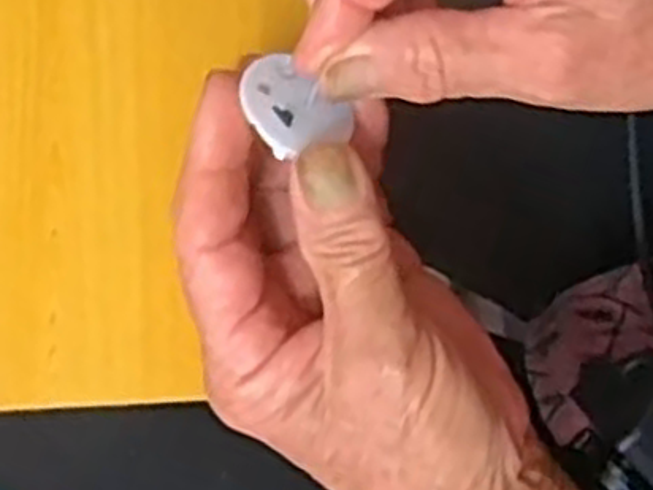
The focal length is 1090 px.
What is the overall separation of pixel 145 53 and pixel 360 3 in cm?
12.1

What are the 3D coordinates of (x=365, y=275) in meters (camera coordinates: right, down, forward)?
(0.010, 0.008, 0.283)

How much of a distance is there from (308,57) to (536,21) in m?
0.059

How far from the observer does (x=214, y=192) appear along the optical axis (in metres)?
0.290

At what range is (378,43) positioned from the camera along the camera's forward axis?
278 millimetres

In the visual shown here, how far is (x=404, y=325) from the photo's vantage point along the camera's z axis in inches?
11.11

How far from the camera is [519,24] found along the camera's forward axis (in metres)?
0.269

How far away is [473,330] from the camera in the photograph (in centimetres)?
32.5

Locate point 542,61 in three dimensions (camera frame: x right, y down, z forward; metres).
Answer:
(0.053, -0.045, 0.268)

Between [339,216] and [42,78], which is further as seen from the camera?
[42,78]

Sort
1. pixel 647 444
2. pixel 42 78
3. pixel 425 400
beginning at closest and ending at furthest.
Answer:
pixel 425 400 → pixel 647 444 → pixel 42 78

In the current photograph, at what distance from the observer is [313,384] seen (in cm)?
29.3

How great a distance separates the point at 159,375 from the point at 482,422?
0.386ft

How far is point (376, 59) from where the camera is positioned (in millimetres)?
279

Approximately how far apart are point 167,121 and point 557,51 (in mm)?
153

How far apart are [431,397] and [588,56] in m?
0.095

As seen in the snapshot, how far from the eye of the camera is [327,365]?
11.53 inches

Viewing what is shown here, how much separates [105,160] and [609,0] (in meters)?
0.181

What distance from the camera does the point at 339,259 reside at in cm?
28.5

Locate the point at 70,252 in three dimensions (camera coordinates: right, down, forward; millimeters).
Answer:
(-86, 3, 364)

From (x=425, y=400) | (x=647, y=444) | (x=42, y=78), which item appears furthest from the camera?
(x=42, y=78)

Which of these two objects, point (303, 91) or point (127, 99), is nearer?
point (303, 91)
